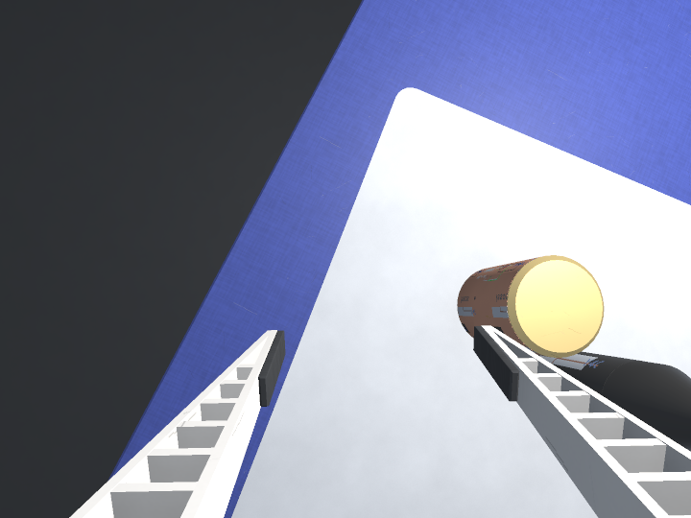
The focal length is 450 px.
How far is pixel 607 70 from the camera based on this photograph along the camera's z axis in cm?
47.1

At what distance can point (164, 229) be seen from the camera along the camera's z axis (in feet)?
3.682

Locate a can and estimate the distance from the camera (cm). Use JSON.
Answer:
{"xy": [536, 304], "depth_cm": 31.9}

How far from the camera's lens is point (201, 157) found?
1.151 m

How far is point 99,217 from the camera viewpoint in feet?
3.637

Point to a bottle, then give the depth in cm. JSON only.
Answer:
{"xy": [637, 389], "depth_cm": 29.0}

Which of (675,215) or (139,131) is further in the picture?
(139,131)

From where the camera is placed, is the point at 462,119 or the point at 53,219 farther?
the point at 53,219

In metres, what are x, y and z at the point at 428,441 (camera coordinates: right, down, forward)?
(0.076, 0.167, 0.409)

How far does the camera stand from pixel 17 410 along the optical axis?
104.2 centimetres

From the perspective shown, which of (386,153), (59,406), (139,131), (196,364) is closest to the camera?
(196,364)

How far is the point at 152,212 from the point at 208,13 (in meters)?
0.555

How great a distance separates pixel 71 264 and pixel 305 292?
3.033ft

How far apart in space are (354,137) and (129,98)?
956 millimetres

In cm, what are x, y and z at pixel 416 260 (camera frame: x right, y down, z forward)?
(6.7, 0.1, 42.6)

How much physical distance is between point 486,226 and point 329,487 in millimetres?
281

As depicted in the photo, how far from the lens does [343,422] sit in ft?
1.321

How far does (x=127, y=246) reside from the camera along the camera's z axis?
1108mm

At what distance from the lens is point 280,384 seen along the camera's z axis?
1.316 ft
